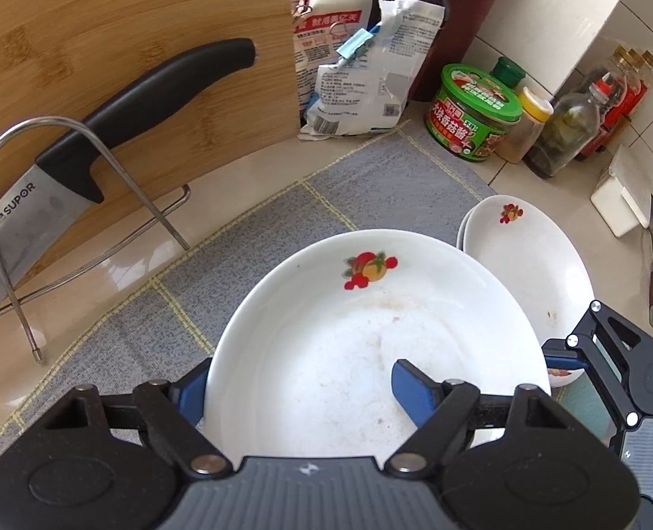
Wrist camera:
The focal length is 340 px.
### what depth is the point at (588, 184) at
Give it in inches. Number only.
17.9

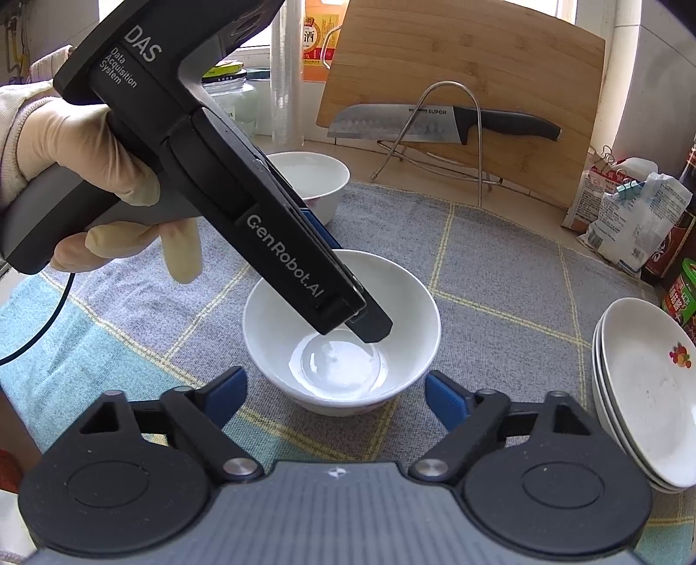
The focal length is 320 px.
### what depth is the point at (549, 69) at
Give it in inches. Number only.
9.9

